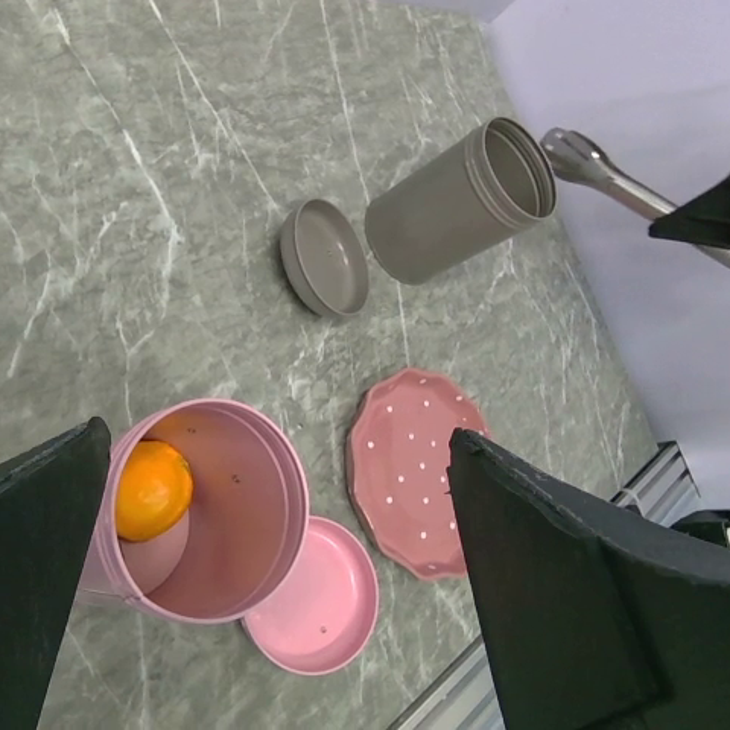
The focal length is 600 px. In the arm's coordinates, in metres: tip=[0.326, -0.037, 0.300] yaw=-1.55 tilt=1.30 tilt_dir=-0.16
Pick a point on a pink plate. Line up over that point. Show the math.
Pink plate: pixel (311, 627)
Going straight down, the gripper lands at: (42, 528)
Gap right in the image ≈ 0.200 m
Gap up in the image ≈ -0.060 m
Image right, in the arm's axes = (cos(yaw), sin(yaw)) = (cos(-1.55), sin(-1.55)) = (0.021, -1.000)
Image up, in the arm's axes = (-sin(yaw), cos(yaw)) = (1.000, 0.021)
Move = gap right × image right + gap up × image up = 0.200 × (0.021, -1.000) + (-0.060) × (1.000, 0.021) = (-0.056, -0.201) m
New position = tip + move = (0.326, -0.037) + (-0.056, -0.201) = (0.270, -0.238) m
Length of the move = √((-0.056)² + (-0.201)²) = 0.209 m
Lined up to begin with (within 0.02 m)? 0.209 ≥ 0.02, so no
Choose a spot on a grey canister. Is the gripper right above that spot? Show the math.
Grey canister: pixel (487, 189)
Going straight down, the gripper lands at: (42, 528)
Gap right in the image ≈ 0.284 m
Gap up in the image ≈ 0.289 m
Image right, in the arm's axes = (cos(yaw), sin(yaw)) = (cos(-1.55), sin(-1.55)) = (0.021, -1.000)
Image up, in the arm's axes = (-sin(yaw), cos(yaw)) = (1.000, 0.021)
Move = gap right × image right + gap up × image up = 0.284 × (0.021, -1.000) + 0.289 × (1.000, 0.021) = (0.295, -0.278) m
New position = tip + move = (0.326, -0.037) + (0.295, -0.278) = (0.621, -0.315) m
Length of the move = √(0.295² + (-0.278)²) = 0.405 m
Lined up (within 0.02 m)? 0.405 ≥ 0.02, so no
